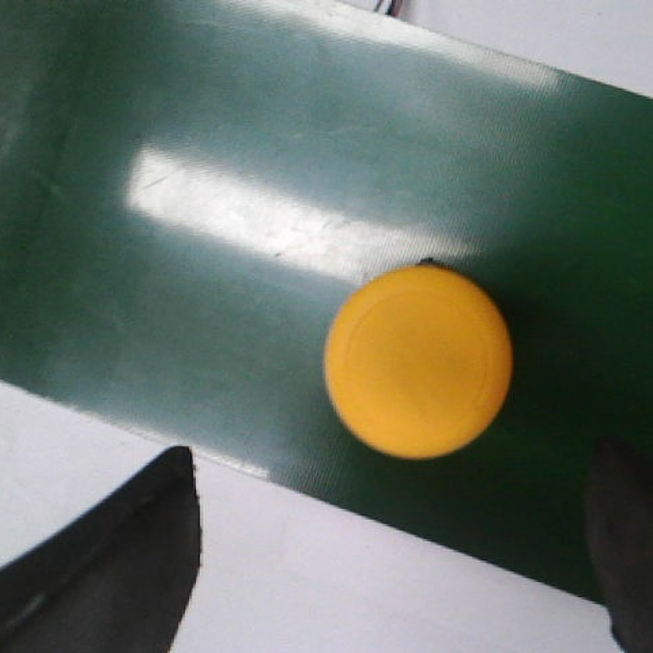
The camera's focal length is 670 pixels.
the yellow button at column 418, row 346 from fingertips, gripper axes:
Right: 0.2 centimeters, up: 1.4 centimeters, forward: 3.3 centimeters.
